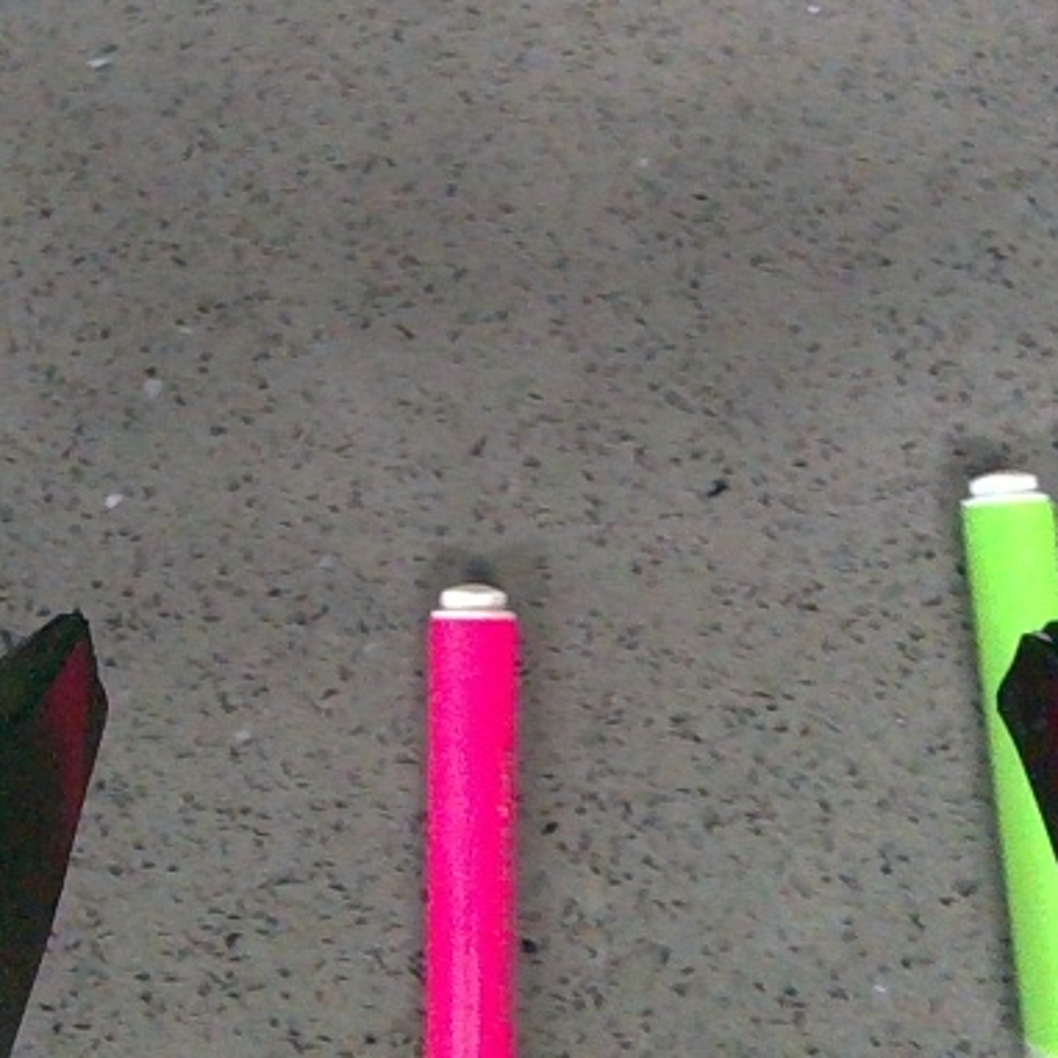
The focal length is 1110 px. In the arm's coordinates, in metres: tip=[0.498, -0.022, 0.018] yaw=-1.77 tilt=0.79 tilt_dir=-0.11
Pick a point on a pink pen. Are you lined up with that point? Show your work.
Pink pen: at (470, 820)
Where the gripper would land if lowered straight down: (534, 675)
Error right in the picture ≈ -0.011 m
Error up in the picture ≈ -0.025 m
Picture right, in the arm's axes = (cos(yaw), sin(yaw)) = (cos(-1.77), sin(-1.77)) = (-0.198, -0.980)
Picture up, in the arm's axes = (-sin(yaw), cos(yaw)) = (0.980, -0.198)
Move = error right × picture right + error up × picture up = -0.011 × (-0.198, -0.980) + (-0.025) × (0.980, -0.198) = (-0.022, 0.016) m
New position = tip + move = (0.498, -0.022) + (-0.022, 0.016) = (0.476, -0.006) m
Length of the move = √((-0.022)² + 0.016²) = 0.027 m
Lined up (within 0.02 m)? 0.027 ≥ 0.02, so no
